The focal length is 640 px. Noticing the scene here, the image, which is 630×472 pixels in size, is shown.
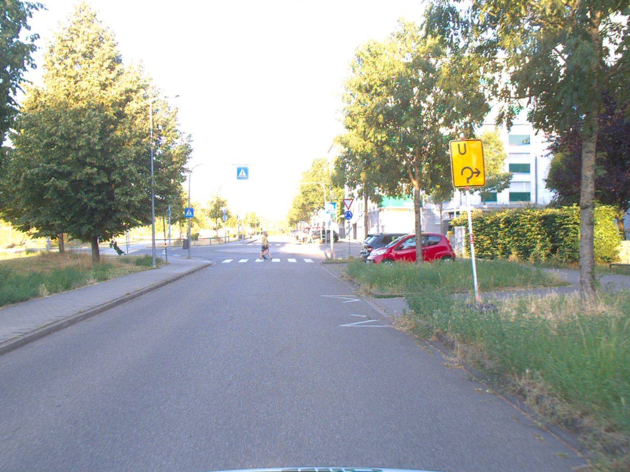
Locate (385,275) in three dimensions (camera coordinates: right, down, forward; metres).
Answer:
(1.84, 1.00, 16.73)

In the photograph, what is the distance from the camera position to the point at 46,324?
10.5 metres

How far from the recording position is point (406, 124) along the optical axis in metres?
19.5

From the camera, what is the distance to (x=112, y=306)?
45.9ft

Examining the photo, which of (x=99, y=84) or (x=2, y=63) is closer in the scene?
(x=2, y=63)

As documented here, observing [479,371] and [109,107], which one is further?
[109,107]

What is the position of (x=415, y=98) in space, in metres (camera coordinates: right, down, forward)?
(3.06, -4.01, 19.55)

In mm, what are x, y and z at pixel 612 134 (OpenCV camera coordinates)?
(10969, -3562, 23735)

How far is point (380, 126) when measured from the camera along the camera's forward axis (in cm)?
2368

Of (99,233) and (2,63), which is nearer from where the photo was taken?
(2,63)

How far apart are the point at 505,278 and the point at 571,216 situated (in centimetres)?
720

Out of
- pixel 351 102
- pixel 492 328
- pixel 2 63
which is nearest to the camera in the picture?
pixel 492 328

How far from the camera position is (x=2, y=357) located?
26.6 feet

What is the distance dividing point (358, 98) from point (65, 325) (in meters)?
12.6

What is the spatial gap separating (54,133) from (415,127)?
15.7m

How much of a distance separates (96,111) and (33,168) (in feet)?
14.2

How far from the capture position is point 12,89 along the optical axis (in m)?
11.0

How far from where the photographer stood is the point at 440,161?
872 inches

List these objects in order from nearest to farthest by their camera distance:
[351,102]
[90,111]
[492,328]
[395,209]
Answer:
[492,328] → [351,102] → [90,111] → [395,209]

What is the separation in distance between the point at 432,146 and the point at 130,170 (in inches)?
495

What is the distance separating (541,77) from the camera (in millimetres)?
9640

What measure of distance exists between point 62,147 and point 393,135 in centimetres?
1420

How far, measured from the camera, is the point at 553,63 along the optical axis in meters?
8.86
